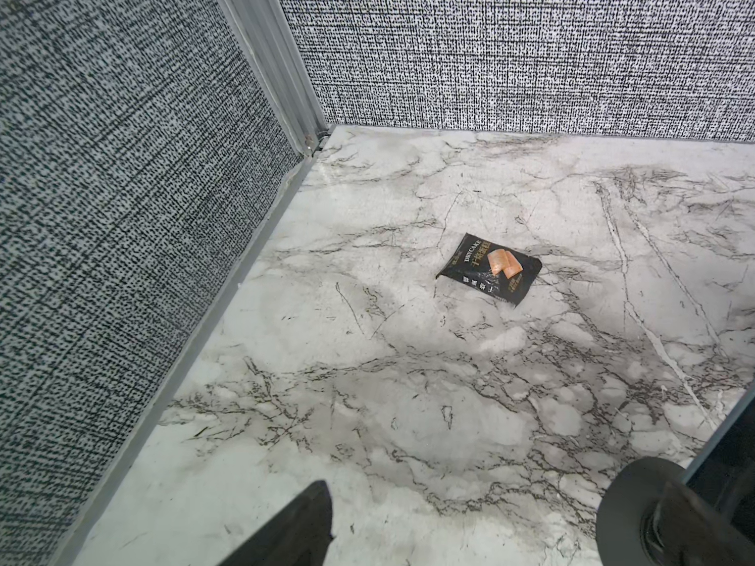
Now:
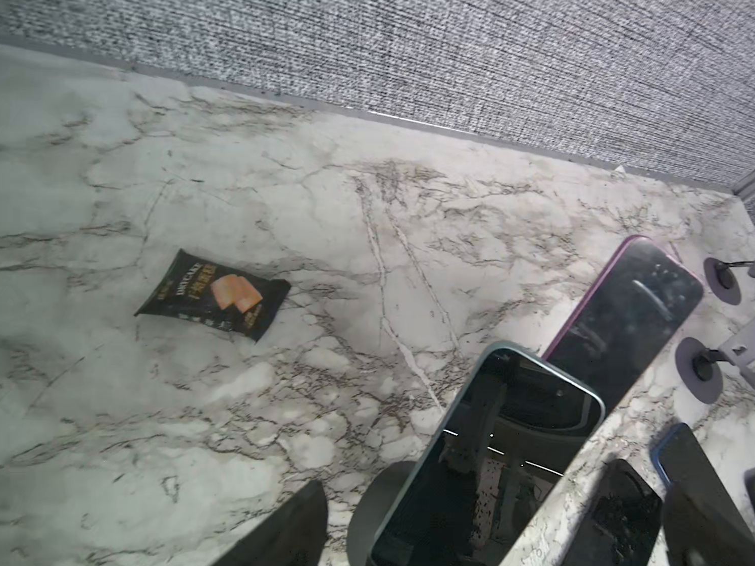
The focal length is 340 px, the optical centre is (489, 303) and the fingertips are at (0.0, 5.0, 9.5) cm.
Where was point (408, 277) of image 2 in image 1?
[652, 266]
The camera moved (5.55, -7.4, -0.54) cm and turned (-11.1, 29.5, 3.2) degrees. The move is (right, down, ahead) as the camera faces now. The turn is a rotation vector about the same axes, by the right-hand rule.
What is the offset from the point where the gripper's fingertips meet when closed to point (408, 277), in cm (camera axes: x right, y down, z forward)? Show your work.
Same point in image 1: (652, 266)
Lens distortion: small
Without the rotation = (652, 266) rotated by (11.1, -29.5, -3.2) degrees = (464, 199)
Parallax in y = 199 - 277 = -78 px
Pixels from centre = 199 - 303 = -104 px
Depth = (focal length × move down - pixels from centre × move ahead) / parallax = (340 × (-7.4) - (-104) × (-0.54)) / (-78) = (-2516 - 56.16) / (-78) = -2572.16 / (-78) = 33.0 cm
Right of the camera = (x - centre x) × depth / focal length = (408 - 489) × 33.0 / 340 = -7.9 cm
Down from the camera = (y - centre y) × depth / focal length = (277 - 303) × 33.0 / 340 = -2.5 cm
Offset = (right, down, depth) - fingertips = (-7.9, -2.5, 33.0) - (0.0, 5.0, 9.5) = (-7.9, -7.5, 23.5) cm
Between the fingers? no
